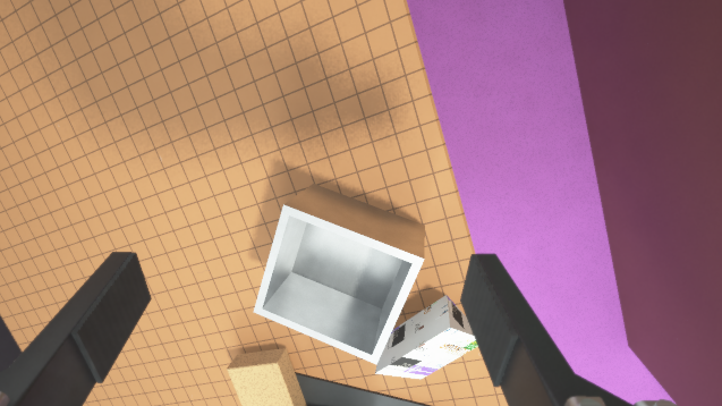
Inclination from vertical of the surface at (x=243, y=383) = 90 deg
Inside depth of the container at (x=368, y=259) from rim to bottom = 6.4 centimetres
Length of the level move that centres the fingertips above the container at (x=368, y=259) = 6.1 centimetres
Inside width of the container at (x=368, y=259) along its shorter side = 7.3 centimetres
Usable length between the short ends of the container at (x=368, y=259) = 8.2 centimetres
